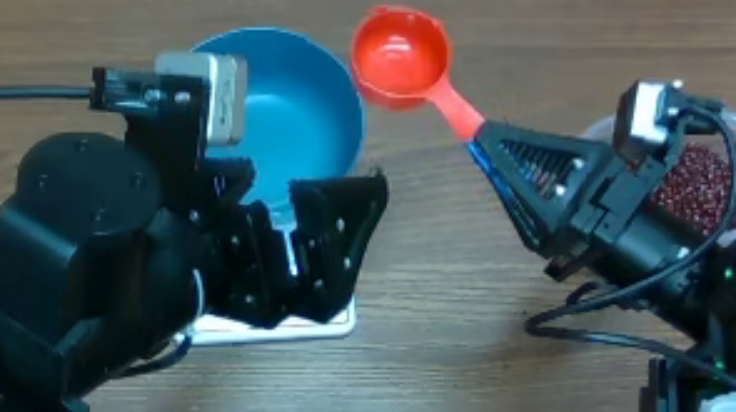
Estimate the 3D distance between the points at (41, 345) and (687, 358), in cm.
42.0
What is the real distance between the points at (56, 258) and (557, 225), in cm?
38.8
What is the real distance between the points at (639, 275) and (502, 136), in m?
0.12
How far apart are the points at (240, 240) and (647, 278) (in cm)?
30.0
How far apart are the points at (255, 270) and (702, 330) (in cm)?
32.2
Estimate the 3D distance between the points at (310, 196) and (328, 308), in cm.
5.5
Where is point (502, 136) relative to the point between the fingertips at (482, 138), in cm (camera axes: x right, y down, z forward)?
1.1, -0.1, -0.7
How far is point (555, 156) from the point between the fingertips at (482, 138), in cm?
4.7
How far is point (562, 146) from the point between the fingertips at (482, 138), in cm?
5.0
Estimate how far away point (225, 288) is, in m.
0.55
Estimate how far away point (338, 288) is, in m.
0.54
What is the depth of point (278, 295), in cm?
53.8
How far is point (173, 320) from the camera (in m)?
0.53
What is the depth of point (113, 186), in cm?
44.2
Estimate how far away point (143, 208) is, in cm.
43.8
